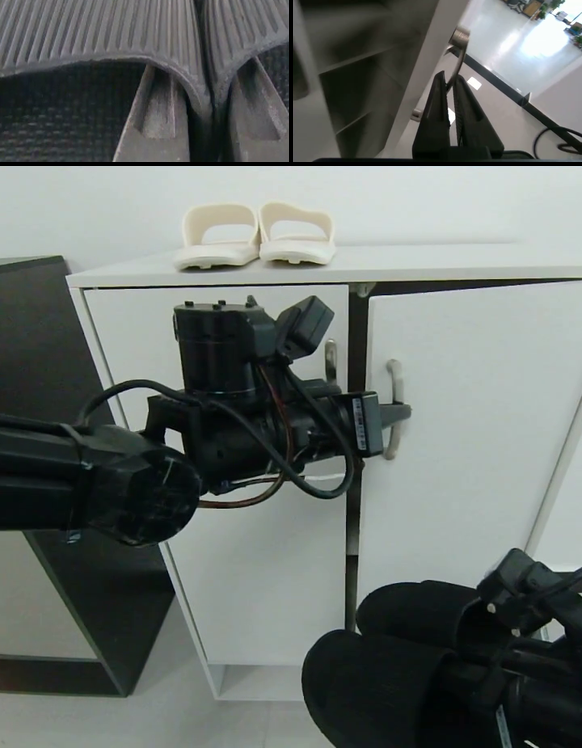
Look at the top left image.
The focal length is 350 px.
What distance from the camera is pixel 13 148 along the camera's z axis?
111 mm

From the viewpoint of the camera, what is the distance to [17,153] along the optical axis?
0.362 feet

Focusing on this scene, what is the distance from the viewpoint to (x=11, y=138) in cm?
11.2

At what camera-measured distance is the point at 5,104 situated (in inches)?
4.63
